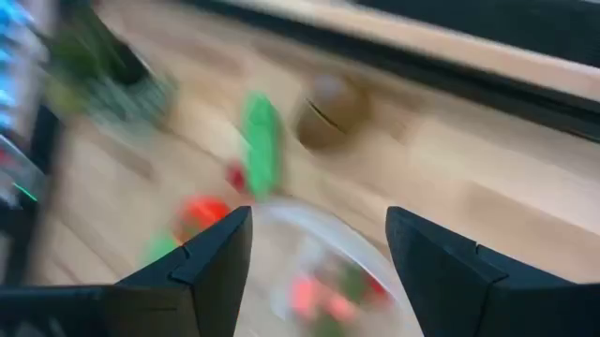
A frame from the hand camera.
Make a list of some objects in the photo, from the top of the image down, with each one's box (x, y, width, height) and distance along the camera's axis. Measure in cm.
- potted green plant: [34, 4, 139, 130], 29.7 cm
- brown round object: [296, 75, 72, 75], 22.2 cm
- green vegetable: [245, 93, 34, 107], 27.4 cm
- small red object: [227, 162, 21, 32], 29.5 cm
- small red object: [183, 197, 48, 33], 28.4 cm
- green vegetable: [339, 264, 29, 40], 23.7 cm
- small red object: [366, 273, 22, 29], 22.7 cm
- pink food piece: [292, 276, 30, 44], 25.1 cm
- pink food piece: [327, 293, 30, 29], 24.3 cm

